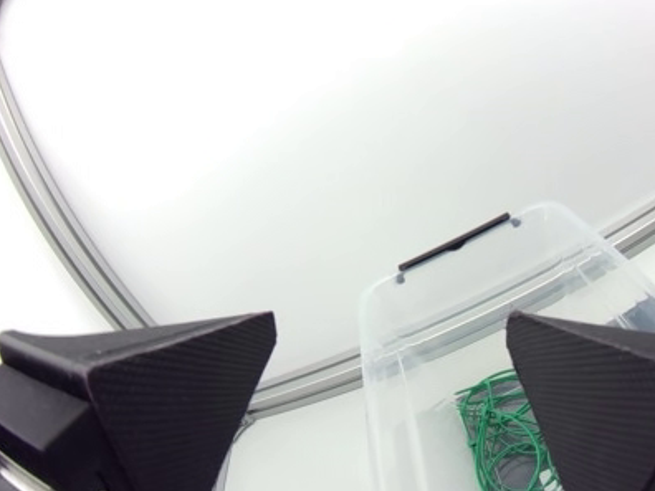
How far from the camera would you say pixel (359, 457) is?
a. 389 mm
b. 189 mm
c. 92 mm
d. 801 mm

a

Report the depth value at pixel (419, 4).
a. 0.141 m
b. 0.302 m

b

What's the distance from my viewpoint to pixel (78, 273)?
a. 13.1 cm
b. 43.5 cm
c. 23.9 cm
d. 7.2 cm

b

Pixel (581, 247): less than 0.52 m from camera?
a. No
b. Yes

b

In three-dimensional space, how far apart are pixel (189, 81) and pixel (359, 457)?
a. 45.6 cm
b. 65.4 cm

a

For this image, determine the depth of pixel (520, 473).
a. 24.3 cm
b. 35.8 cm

a

